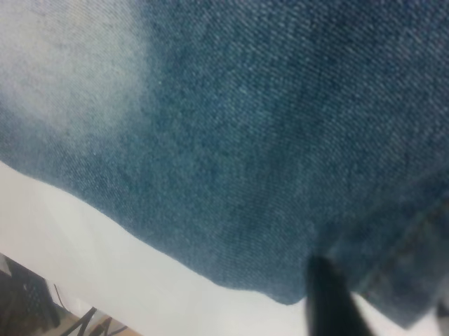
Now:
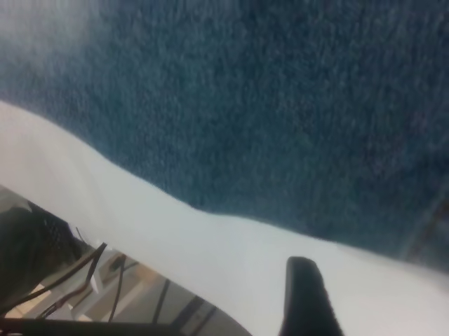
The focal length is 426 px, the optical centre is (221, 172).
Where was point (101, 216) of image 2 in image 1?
[109, 287]
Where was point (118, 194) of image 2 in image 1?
[131, 266]
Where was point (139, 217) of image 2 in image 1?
[151, 289]
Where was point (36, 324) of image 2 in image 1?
out of view
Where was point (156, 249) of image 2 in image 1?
[165, 323]
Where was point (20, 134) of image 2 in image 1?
[33, 204]
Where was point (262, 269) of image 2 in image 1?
out of view
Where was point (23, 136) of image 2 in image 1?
[36, 206]
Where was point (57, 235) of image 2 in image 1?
[38, 299]
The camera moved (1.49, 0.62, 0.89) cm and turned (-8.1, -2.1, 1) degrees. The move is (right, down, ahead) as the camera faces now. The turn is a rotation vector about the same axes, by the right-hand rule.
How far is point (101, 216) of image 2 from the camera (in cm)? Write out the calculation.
Same point in image 1: (109, 287)
Lens distortion: small
Without the rotation = (109, 287) rotated by (8.1, 2.1, -1) degrees = (130, 225)
Parallax in x = 130 − 101 = 29 px
Pixels from centre = 130 − 221 = -91 px
Depth = (focal length × move right − pixels from centre × move ahead) ÷ parallax = (426 × 1.49 − (-91) × 0.89) ÷ 29 = (634.74 − (-80.99)) ÷ 29 = 715.73 ÷ 29 = 24.7 cm
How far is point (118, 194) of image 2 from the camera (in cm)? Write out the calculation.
Same point in image 1: (131, 266)
Lens distortion: small
Without the rotation = (131, 266) rotated by (8.1, 2.1, -1) degrees = (150, 205)
Parallax in x = 150 − 118 = 32 px
Pixels from centre = 150 − 221 = -71 px
Depth = (focal length × move right − pixels from centre × move ahead) ÷ parallax = (426 × 1.49 − (-71) × 0.89) ÷ 32 = (634.74 − (-63.19)) ÷ 32 = 697.93 ÷ 32 = 21.8 cm
